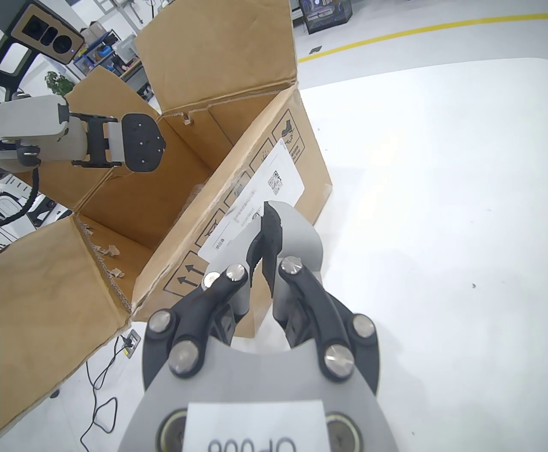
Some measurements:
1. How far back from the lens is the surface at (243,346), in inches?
9.7 in, roughly.
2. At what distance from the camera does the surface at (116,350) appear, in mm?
I'd say 1111 mm.
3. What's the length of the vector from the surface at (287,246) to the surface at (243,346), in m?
It comes to 0.216 m.
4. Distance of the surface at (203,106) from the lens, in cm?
That's 27.8 cm.
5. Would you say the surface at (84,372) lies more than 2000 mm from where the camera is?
No.
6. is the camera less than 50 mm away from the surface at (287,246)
No.
